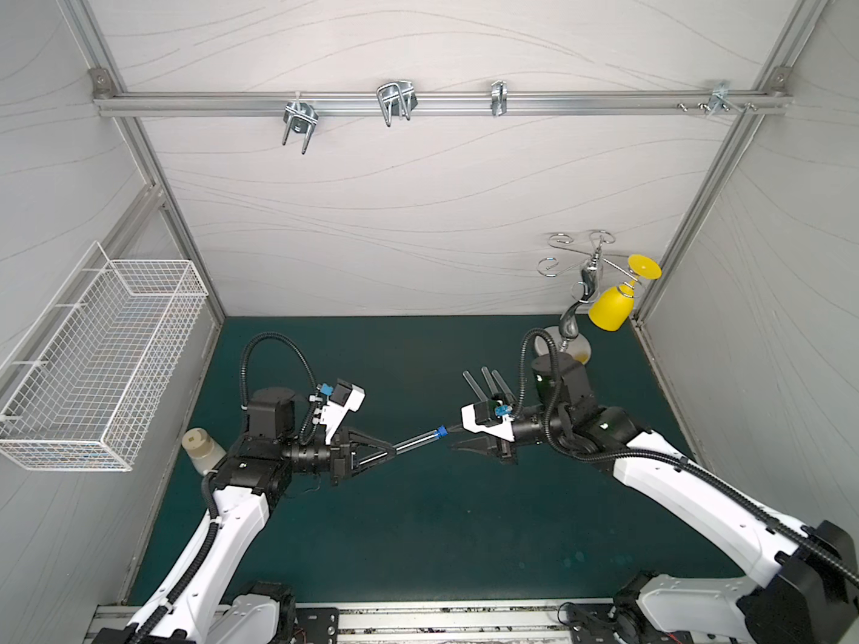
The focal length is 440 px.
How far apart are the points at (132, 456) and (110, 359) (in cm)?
20.9
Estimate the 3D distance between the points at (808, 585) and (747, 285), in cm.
68.6
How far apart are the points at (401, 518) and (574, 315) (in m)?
0.621
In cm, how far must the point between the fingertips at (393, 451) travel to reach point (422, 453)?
4.6
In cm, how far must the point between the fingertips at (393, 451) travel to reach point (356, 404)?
10.0
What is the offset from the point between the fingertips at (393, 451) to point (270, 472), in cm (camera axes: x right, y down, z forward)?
-15.3, 0.1, -12.3
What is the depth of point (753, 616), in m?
0.453
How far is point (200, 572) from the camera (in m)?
0.453
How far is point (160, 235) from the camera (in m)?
0.989
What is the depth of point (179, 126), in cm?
87.5
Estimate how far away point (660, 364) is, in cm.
119.8
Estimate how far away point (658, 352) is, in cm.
122.4
